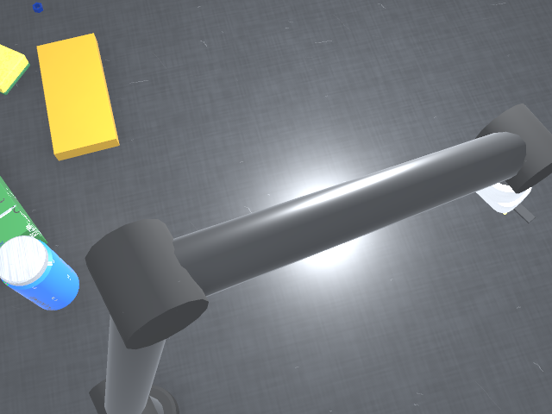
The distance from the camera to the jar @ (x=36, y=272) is 71.4 centimeters.
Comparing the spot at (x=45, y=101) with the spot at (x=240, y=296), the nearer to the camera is the spot at (x=240, y=296).
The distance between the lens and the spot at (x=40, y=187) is 91.1 centimeters.
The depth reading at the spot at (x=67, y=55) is 98.3 centimeters.
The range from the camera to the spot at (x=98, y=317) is 82.9 centimeters.
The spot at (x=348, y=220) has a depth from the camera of 41.6 centimeters.
